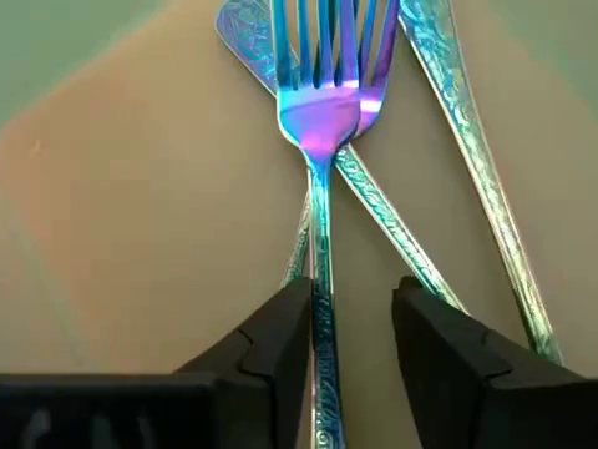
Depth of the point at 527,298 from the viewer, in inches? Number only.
4.0

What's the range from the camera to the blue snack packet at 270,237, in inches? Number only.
No blue snack packet in view

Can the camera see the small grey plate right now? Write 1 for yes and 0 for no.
0

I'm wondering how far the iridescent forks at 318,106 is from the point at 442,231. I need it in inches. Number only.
1.9

